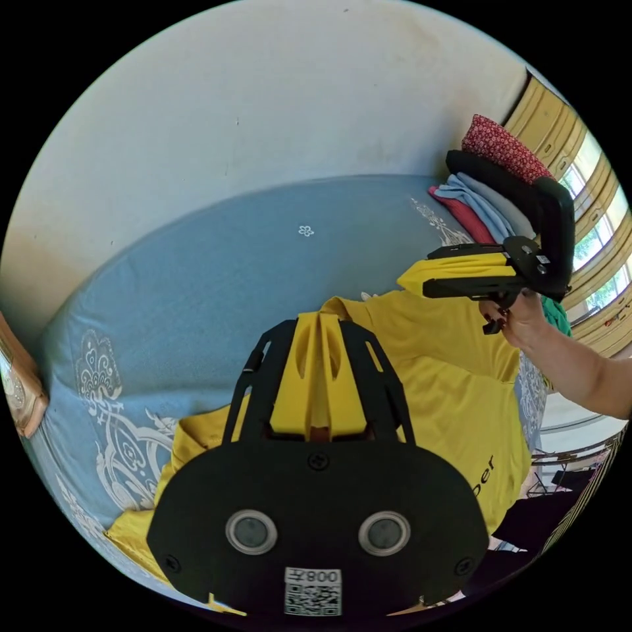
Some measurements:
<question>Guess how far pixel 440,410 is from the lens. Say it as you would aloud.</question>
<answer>Twenty-three centimetres.</answer>
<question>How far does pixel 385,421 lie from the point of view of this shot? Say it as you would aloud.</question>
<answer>Six centimetres.</answer>
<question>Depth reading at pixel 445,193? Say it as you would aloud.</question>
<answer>Forty-five centimetres.</answer>
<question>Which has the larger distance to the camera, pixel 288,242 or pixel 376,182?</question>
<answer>Pixel 376,182.</answer>
